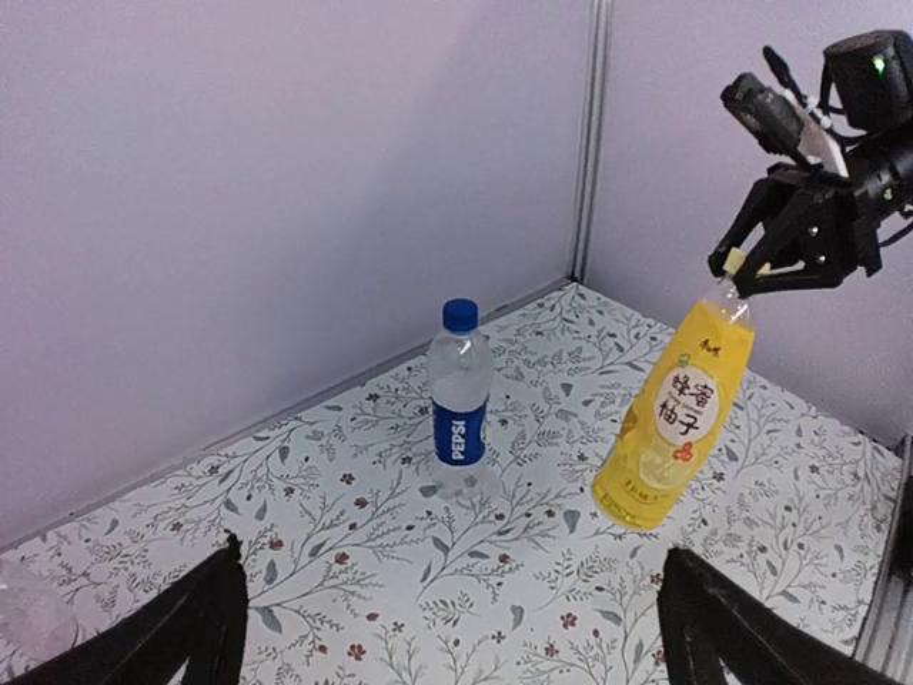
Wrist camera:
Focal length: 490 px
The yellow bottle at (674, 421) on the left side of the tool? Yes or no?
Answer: no
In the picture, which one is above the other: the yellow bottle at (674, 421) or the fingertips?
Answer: In the picture, the yellow bottle at (674, 421) is above the fingertips.
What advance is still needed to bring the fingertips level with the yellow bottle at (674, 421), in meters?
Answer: Estimated 0.183 meters.
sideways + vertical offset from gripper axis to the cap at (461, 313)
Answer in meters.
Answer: The alignment correction needed for the cap at (461, 313) in the gripper's own frame is 0.007 meters to the right and 0.070 meters down.
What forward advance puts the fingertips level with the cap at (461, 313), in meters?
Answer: Looks like 0.312 meters.
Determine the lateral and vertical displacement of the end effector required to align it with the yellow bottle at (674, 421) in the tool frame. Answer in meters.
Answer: The gripper should go 0.147 meters to the right and 0.092 meters down.
